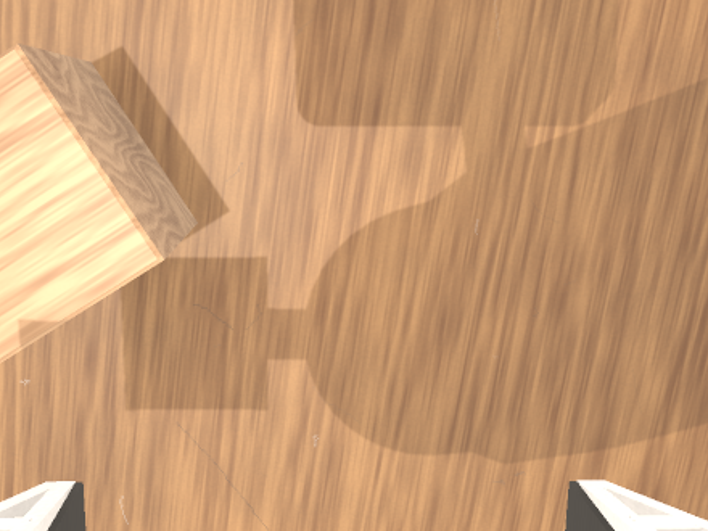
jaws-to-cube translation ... Left: 6.0 centimeters, up: 4.9 centimeters, forward: 3.1 centimeters
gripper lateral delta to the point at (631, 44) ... Right: 8.1 centimeters
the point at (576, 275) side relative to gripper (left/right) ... Right
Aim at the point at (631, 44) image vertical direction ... Up
